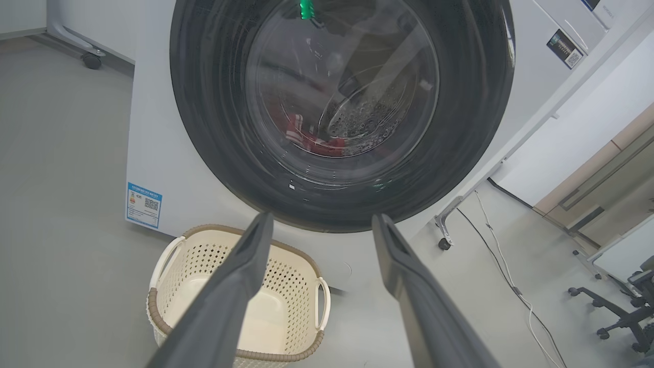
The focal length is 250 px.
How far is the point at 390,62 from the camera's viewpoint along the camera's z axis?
370mm

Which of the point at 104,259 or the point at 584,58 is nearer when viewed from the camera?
the point at 584,58

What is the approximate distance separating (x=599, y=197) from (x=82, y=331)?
477.2 cm

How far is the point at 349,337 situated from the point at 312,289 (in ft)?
0.650

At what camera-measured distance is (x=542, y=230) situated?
272.5 cm

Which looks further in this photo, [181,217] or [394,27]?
[181,217]

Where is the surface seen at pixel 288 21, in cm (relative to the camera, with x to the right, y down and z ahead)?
(-5.2, -23.8, 33.4)

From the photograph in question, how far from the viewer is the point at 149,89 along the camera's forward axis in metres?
0.355

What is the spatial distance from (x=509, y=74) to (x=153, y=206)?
62.4cm

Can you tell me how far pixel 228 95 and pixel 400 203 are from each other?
322mm

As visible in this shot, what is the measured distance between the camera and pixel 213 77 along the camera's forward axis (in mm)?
336

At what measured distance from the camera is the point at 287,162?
439 mm

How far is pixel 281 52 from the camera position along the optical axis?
361mm

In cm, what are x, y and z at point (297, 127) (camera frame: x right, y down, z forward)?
(-5.2, -12.1, 43.8)

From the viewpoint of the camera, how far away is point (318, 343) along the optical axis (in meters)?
0.398

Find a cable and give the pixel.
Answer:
(506, 271)

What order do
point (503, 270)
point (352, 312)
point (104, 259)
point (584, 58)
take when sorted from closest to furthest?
point (584, 58)
point (104, 259)
point (352, 312)
point (503, 270)

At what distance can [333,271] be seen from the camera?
1.967ft
